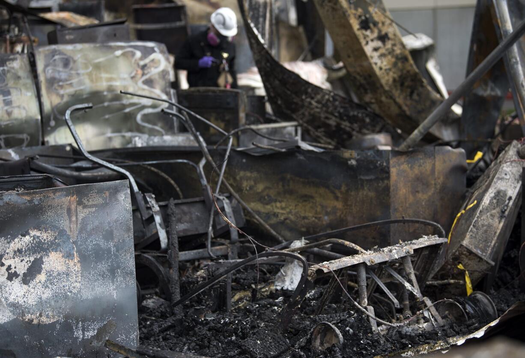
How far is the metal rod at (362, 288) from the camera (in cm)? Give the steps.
Endpoints: (361, 263), (363, 307)
Physical size ≈ 27.1 cm
Size in pixels = √((363 - 361)² + (307 - 263)²) = 44 px
Focal length ≈ 550 px
Distance from the camera = focal length × physical size / size in pixels = 550 × 27.1 / 44 = 338.8 cm
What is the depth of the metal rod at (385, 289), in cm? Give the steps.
Endpoints: (369, 270), (399, 307)
Physical size ≈ 31.0 cm
Size in pixels = √((399 - 369)² + (307 - 270)²) = 48 px
Distance from the camera = focal length × physical size / size in pixels = 550 × 31.0 / 48 = 355.2 cm
